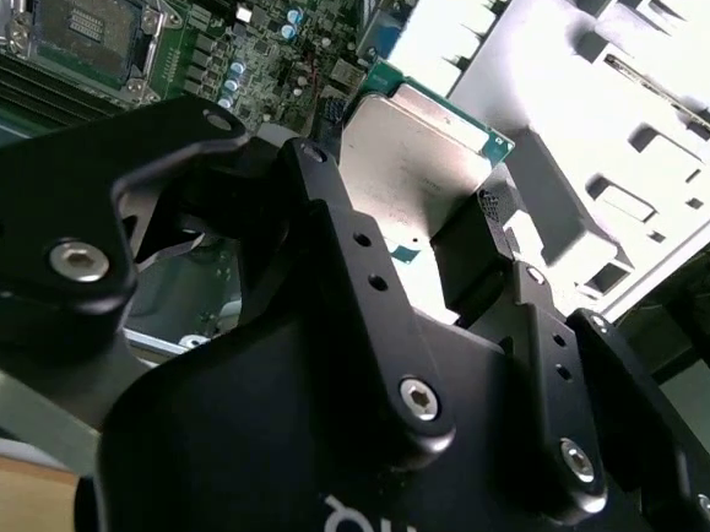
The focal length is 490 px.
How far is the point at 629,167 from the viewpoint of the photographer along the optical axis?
0.378 meters

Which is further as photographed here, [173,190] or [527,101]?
[527,101]

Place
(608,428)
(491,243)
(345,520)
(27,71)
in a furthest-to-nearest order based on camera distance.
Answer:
(27,71)
(491,243)
(608,428)
(345,520)

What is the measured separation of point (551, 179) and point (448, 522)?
28.4cm

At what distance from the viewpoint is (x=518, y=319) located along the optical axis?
10.8 cm

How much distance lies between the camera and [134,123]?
0.093 meters

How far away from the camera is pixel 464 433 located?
3.05 inches

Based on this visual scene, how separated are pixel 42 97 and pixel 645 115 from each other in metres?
0.428

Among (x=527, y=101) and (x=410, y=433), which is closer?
(x=410, y=433)

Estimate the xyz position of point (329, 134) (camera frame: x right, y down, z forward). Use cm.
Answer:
(-0.7, -3.6, 13.4)

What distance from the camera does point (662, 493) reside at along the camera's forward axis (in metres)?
0.090

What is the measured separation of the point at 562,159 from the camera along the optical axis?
37.6 centimetres

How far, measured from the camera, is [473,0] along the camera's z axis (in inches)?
12.13

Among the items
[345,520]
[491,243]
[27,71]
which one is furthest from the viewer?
[27,71]

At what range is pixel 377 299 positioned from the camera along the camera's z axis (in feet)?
0.263

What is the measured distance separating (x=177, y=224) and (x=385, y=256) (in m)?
0.050

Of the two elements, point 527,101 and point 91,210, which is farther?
point 527,101

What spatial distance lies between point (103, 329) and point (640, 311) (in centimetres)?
188.3

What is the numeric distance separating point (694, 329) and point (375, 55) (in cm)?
189.3

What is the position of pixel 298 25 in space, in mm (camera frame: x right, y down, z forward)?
(-35, -150, 305)

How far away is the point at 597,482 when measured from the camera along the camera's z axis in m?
0.074

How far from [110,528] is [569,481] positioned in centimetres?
6.2

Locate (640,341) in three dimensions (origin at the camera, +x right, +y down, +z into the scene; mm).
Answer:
(1045, 276, 1737)
